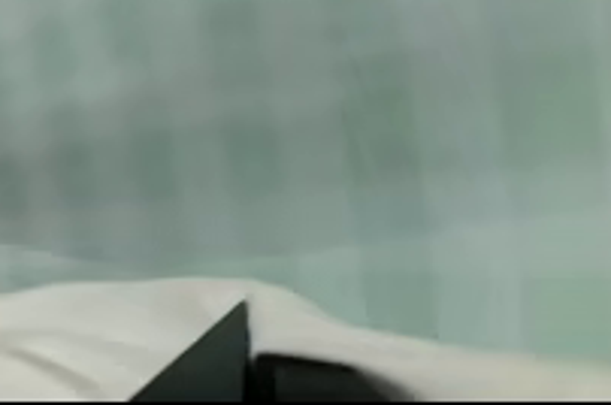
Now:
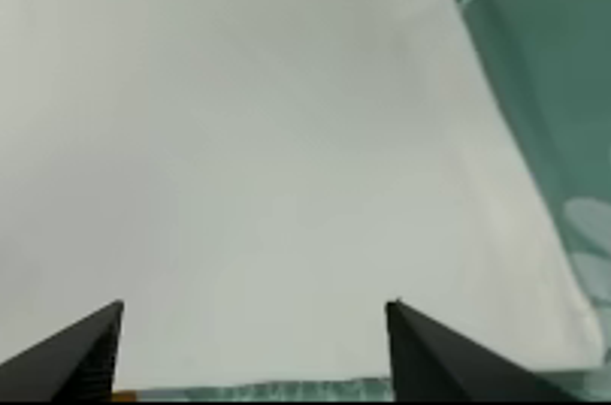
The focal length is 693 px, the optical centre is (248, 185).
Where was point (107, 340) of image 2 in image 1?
on the gripper
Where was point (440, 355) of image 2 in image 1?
on the gripper
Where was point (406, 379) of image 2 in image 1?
on the gripper
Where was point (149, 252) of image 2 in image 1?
out of view
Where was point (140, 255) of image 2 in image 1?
out of view
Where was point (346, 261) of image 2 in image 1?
out of view
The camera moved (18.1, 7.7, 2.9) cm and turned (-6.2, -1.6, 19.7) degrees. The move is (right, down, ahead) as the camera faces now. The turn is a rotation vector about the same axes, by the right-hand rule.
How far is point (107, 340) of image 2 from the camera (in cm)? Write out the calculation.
Match in image 1: it moves with the camera, so can't triangulate
Depth by eye ≈ 17.6 cm
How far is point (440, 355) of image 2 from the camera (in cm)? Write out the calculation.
Match in image 1: it moves with the camera, so can't triangulate
Depth by eye ≈ 15.7 cm
